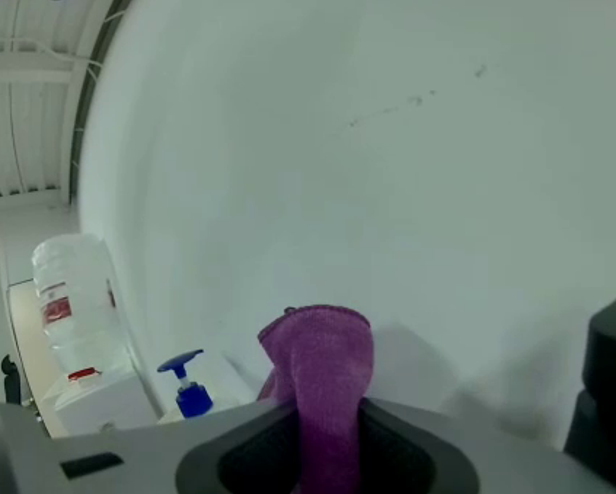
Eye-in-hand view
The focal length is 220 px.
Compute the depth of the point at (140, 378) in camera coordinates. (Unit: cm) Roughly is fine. 53 cm.
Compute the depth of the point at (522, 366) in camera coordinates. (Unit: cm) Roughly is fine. 6 cm.
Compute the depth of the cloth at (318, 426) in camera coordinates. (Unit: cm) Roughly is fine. 7 cm.
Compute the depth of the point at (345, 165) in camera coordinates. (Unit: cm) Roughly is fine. 11 cm.
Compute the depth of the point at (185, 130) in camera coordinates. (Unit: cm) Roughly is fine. 21 cm.
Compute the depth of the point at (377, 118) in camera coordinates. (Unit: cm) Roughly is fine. 10 cm.
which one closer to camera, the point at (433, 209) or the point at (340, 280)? The point at (433, 209).
